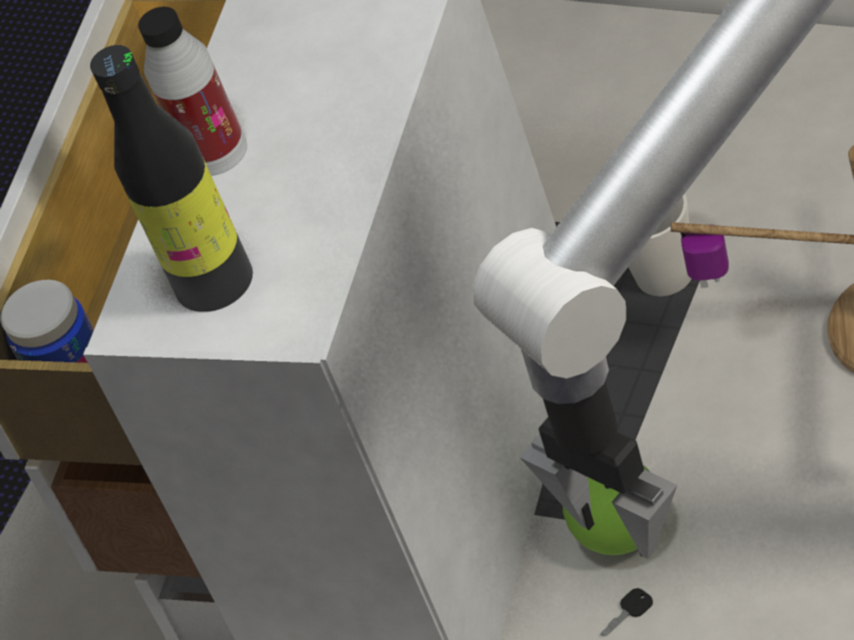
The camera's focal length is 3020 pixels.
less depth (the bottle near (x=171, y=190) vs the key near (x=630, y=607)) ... the bottle
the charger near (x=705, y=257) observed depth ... 253 cm
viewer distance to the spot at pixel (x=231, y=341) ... 218 cm
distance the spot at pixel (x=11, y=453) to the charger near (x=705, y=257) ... 60 cm
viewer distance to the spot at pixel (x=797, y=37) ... 188 cm
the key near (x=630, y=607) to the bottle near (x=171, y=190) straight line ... 62 cm
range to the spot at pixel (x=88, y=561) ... 245 cm
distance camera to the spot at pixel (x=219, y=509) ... 232 cm
